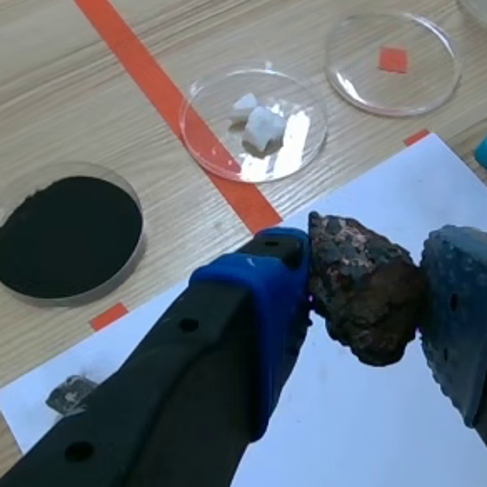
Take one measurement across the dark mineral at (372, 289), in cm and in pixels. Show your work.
Actual span: about 2.5 cm
Opposite edges: (307, 288), (426, 291)
Span in pixels = sqrt((426 - 307)^2 + (291 - 288)^2) = 119 px
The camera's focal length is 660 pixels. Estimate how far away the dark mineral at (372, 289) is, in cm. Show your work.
Depth = focal length * actual span / span in pixels = 660 * 2.5 / 119 = 13.9 cm
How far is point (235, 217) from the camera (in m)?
0.382
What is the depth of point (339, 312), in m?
0.138
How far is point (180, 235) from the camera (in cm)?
37.5
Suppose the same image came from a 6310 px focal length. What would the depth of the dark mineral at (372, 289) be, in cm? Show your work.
Depth = focal length * actual span / span in pixels = 6310 * 2.5 / 119 = 132.6 cm
